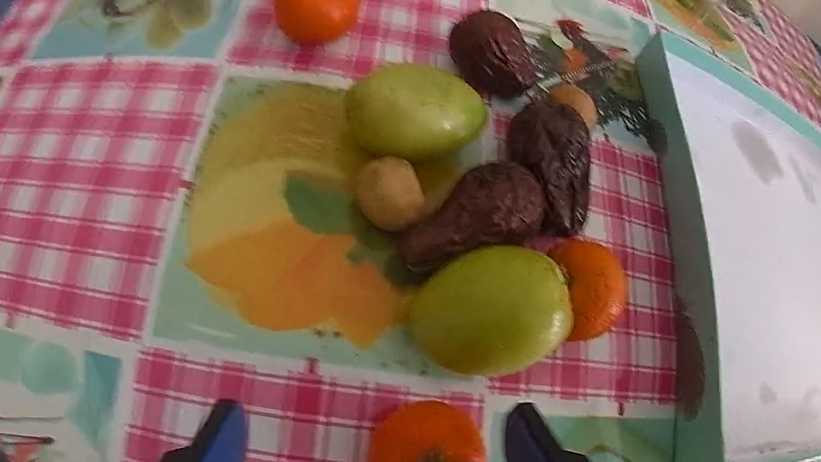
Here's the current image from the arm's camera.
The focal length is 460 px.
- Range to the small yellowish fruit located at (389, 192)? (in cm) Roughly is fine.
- About 15 centimetres from the camera.
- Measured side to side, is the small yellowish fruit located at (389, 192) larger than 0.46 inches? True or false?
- True
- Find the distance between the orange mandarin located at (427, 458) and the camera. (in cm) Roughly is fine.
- The orange mandarin located at (427, 458) sits about 12 centimetres away.
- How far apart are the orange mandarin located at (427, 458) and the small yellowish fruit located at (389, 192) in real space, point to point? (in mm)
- I get 84 millimetres.
